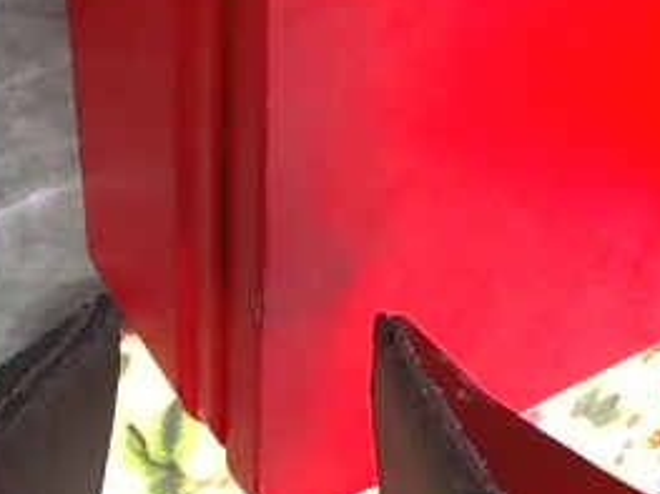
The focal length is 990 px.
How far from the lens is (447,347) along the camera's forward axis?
188 mm

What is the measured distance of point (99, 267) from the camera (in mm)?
218

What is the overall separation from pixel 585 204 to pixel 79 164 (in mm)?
107

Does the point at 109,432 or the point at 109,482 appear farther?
the point at 109,482

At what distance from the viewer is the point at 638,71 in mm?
177

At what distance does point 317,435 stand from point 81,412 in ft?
0.21

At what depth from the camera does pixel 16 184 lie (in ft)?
0.68

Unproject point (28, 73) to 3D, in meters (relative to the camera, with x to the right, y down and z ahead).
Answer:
(-0.061, -0.035, 0.195)

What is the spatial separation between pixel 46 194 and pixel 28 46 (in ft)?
0.12

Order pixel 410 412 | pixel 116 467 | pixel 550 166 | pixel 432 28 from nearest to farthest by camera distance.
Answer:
pixel 410 412 < pixel 432 28 < pixel 550 166 < pixel 116 467

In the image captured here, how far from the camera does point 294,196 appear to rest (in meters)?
0.14

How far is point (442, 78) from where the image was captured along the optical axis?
0.15m

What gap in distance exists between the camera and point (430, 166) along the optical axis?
15.7 cm

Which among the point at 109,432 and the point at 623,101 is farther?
the point at 623,101

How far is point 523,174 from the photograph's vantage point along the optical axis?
0.17 metres

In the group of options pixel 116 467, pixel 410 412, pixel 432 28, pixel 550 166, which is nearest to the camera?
pixel 410 412

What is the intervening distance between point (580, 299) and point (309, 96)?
9.7 centimetres

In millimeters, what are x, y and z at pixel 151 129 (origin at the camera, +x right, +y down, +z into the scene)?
(-29, -19, 159)

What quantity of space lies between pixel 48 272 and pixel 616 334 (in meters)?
0.13

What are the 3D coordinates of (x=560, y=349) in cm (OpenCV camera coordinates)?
(4.9, 2.2, 21.4)

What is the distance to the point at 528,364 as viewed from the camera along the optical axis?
0.21 m

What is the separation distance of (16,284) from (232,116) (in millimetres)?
104

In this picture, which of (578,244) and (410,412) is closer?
(410,412)
